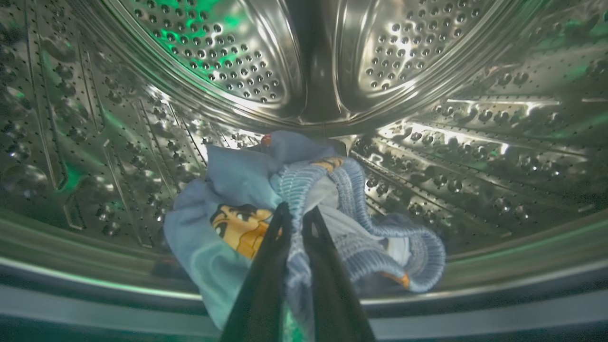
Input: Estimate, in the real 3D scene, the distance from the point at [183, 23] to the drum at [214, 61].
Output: 5.4 centimeters
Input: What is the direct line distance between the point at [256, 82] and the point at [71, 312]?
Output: 31.3 centimeters
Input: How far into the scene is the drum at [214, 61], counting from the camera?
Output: 31.3 centimeters
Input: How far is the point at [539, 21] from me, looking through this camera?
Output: 22.1 centimeters
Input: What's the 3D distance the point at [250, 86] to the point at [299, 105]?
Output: 7.7 centimeters
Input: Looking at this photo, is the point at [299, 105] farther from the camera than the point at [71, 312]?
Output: yes
